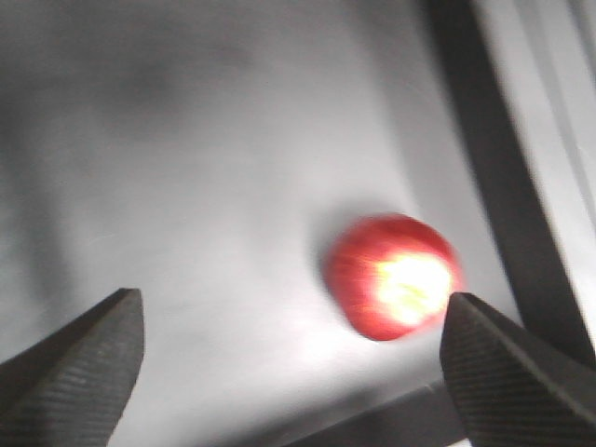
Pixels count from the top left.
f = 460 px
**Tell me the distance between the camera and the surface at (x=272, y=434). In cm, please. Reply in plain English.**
The estimated depth of the surface at (x=272, y=434) from the camera is 31.6 cm.

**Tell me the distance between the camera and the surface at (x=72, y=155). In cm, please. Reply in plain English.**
The estimated depth of the surface at (x=72, y=155) from the camera is 30.6 cm.

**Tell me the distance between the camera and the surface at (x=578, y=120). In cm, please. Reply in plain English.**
The estimated depth of the surface at (x=578, y=120) from the camera is 26.0 cm.

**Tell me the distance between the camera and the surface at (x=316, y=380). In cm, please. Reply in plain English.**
The estimated depth of the surface at (x=316, y=380) from the camera is 31.8 cm.

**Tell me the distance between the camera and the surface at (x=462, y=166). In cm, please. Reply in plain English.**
The estimated depth of the surface at (x=462, y=166) from the camera is 32.1 cm.

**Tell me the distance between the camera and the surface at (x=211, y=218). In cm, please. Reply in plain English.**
The estimated depth of the surface at (x=211, y=218) from the camera is 31.3 cm.

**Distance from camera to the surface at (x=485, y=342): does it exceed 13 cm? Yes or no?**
No

